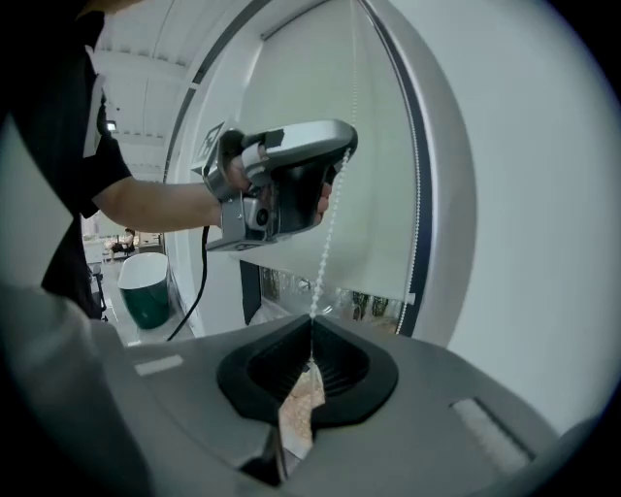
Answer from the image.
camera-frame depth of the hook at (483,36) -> I can't tell, because I don't see any hook.
